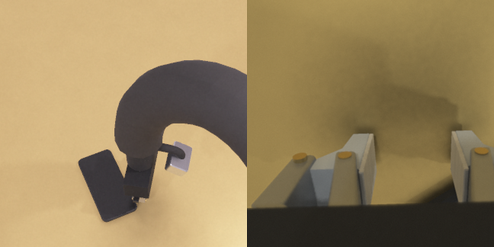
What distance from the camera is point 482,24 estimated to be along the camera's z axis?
9.8cm

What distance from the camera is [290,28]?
10.8cm

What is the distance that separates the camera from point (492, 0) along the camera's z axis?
0.094m

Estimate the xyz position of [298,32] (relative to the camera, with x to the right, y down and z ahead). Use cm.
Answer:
(-2.6, -3.4, 10.8)

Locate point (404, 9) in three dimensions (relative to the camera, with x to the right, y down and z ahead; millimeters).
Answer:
(12, -41, 100)

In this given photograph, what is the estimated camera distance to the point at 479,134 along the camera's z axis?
113 mm

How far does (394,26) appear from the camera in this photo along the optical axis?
0.336 ft

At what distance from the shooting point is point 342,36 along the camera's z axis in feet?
0.349

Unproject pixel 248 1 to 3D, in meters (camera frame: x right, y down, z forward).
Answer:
(-0.043, -0.043, 0.107)

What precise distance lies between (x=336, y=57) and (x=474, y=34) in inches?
2.08

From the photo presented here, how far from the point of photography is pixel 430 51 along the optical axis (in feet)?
0.341

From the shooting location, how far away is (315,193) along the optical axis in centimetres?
9.8

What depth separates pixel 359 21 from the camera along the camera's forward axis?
0.340ft
